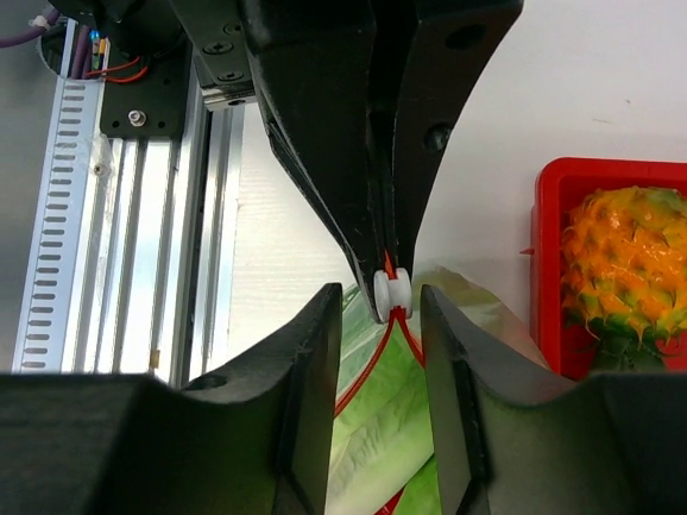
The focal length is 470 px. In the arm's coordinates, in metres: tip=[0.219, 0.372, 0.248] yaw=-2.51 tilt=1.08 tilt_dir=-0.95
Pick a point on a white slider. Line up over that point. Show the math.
White slider: pixel (392, 291)
Going straight down, the gripper lands at: (379, 295)
Gap right in the image ≈ 0.004 m
Gap up in the image ≈ 0.001 m
Image right, in the arm's axes = (cos(yaw), sin(yaw)) = (cos(-2.51), sin(-2.51)) = (-0.807, -0.590)
Image up, in the arm's axes = (-sin(yaw), cos(yaw)) = (0.590, -0.807)
Move = gap right * image right + gap up * image up = 0.004 * (-0.807, -0.590) + 0.001 * (0.590, -0.807) = (-0.003, -0.003) m
Target = tip + move = (0.219, 0.372) + (-0.003, -0.003) = (0.216, 0.369) m
Length of the move = sqrt((-0.003)^2 + (-0.003)^2) = 0.004 m
Already lined up (within 0.02 m)? 0.004 < 0.02, so yes
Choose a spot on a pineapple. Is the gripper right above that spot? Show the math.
Pineapple: pixel (640, 252)
Going straight down, the gripper lands at: (379, 295)
Gap right in the image ≈ 0.163 m
Gap up in the image ≈ 0.035 m
Image right, in the arm's axes = (cos(yaw), sin(yaw)) = (cos(-2.51), sin(-2.51)) = (-0.807, -0.590)
Image up, in the arm's axes = (-sin(yaw), cos(yaw)) = (0.590, -0.807)
Move = gap right * image right + gap up * image up = 0.163 * (-0.807, -0.590) + 0.035 * (0.590, -0.807) = (-0.111, -0.124) m
Target = tip + move = (0.219, 0.372) + (-0.111, -0.124) = (0.108, 0.248) m
Length of the move = sqrt((-0.111)^2 + (-0.124)^2) = 0.166 m
Lined up (within 0.02 m)? 0.166 >= 0.02, so no
